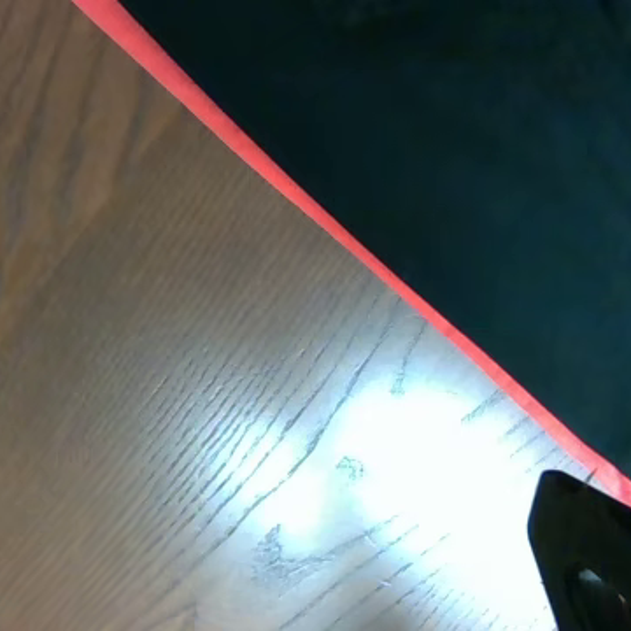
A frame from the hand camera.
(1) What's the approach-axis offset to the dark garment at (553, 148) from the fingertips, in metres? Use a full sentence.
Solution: To be level with the dark garment at (553, 148), the gripper must still advance 0.20 m.
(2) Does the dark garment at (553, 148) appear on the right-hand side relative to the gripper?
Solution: Yes.
